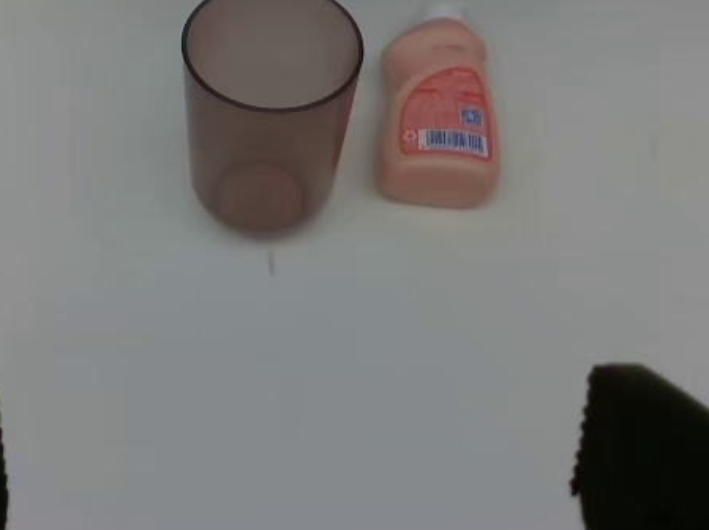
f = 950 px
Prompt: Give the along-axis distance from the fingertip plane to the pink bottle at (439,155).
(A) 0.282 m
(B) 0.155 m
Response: A

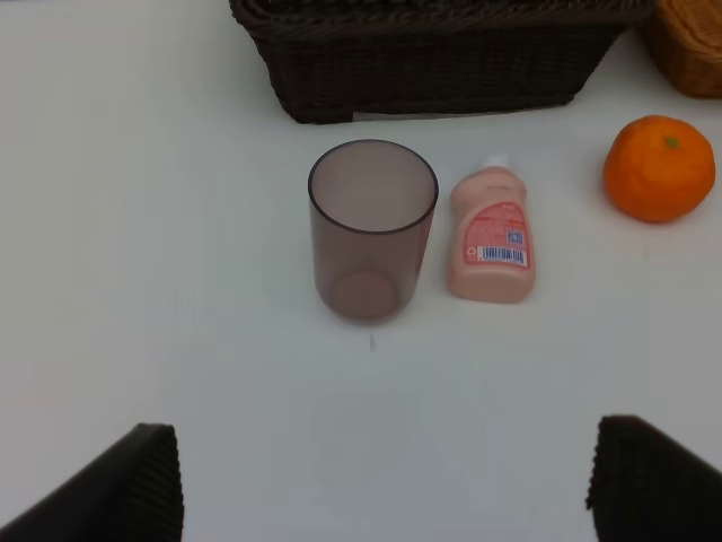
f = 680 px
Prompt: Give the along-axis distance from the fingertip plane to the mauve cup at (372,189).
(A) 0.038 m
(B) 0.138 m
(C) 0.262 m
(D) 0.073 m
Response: C

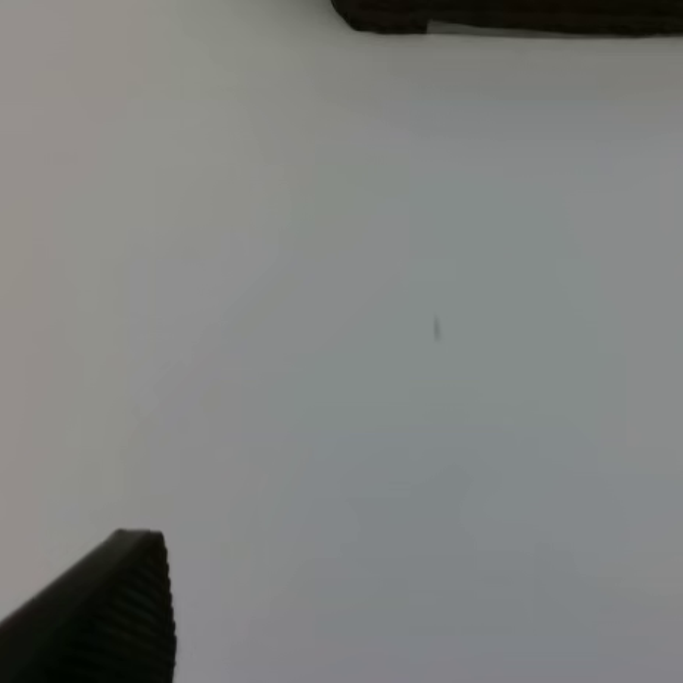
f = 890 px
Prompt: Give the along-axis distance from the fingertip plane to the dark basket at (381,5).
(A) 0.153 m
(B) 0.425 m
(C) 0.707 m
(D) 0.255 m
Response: B

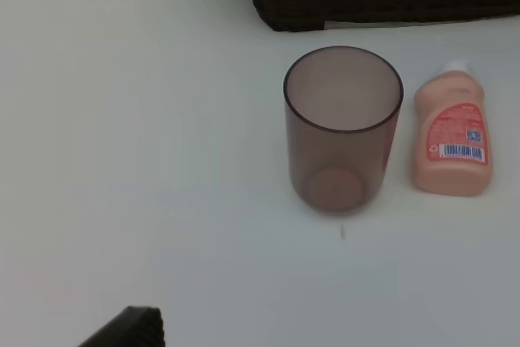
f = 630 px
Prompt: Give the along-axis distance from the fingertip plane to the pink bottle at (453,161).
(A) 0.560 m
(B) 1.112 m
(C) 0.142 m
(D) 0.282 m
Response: D

